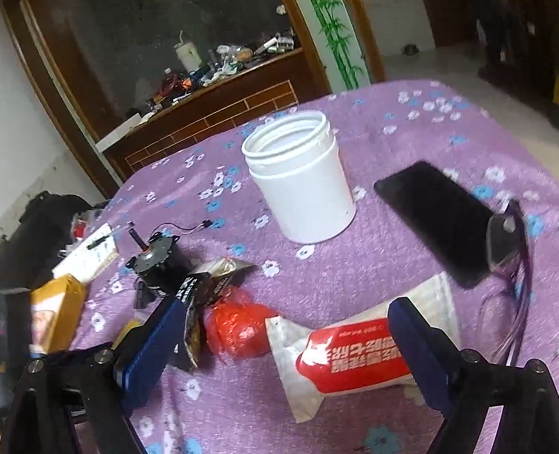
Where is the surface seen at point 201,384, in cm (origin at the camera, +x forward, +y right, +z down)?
(19.3, -6.5, 13.1)

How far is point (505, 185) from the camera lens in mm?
199

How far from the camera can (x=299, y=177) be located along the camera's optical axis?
0.704 feet

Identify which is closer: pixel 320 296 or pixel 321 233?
pixel 320 296

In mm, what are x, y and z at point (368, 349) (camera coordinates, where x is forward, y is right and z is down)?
(137, 50, 69)

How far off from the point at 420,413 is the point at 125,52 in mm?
1648

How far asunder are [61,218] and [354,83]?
1655 mm

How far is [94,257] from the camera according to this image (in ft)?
1.464

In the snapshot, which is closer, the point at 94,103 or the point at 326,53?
the point at 326,53

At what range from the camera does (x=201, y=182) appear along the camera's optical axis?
470mm

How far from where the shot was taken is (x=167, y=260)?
0.256 m

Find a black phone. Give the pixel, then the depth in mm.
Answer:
[432,219], 215 mm

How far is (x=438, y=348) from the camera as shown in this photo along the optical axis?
0.071 metres

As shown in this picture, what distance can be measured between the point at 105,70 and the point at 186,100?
0.657 m

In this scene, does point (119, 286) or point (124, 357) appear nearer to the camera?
point (124, 357)

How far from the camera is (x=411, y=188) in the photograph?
253mm

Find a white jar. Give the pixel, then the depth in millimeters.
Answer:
[299,180], 216 millimeters

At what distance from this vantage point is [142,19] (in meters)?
0.919

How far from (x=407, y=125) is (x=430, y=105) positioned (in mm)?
89
